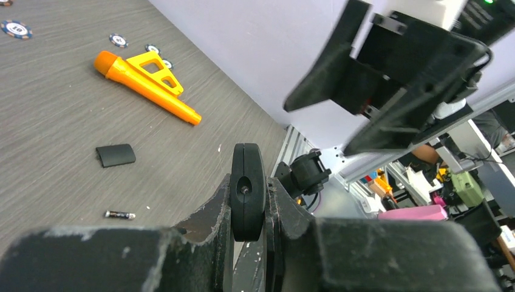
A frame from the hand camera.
the small black cover near 116,154 → the battery near 112,214 length	10.7 cm
the small black cover near 116,154 longest dimension	5.4 cm
object width the small black cover near 116,154	3.6 cm
the battery near 112,214 z-depth	39.2 cm
